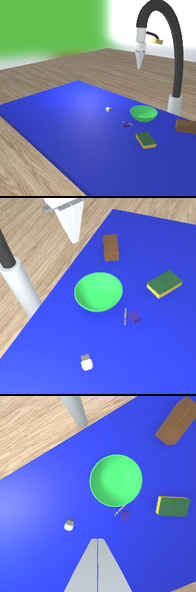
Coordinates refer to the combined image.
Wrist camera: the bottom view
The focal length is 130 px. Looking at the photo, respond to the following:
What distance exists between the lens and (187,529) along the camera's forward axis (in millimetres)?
468

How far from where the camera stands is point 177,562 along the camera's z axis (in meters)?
0.51

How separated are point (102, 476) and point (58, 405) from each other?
93.1 centimetres

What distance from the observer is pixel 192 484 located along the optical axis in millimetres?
422

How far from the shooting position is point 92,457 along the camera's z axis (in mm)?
402

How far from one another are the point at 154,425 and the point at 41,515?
0.47 meters

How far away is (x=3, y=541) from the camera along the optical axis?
48.6 centimetres

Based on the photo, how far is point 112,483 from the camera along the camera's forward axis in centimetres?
41.9

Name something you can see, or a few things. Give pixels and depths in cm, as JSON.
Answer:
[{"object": "block", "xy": [125, 515], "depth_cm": 43.7}, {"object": "sponge", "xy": [172, 506], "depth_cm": 41.7}, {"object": "plug", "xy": [69, 524], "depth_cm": 44.7}, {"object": "bowl", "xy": [115, 480], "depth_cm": 41.7}]

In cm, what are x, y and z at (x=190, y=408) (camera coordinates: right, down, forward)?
(23.9, -22.1, 32.4)

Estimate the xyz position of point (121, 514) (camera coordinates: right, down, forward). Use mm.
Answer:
(85, 72, 451)

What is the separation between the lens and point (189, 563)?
510 millimetres

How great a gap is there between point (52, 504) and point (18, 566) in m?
0.31

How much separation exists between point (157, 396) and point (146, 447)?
138 millimetres

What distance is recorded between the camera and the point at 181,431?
0.34 m
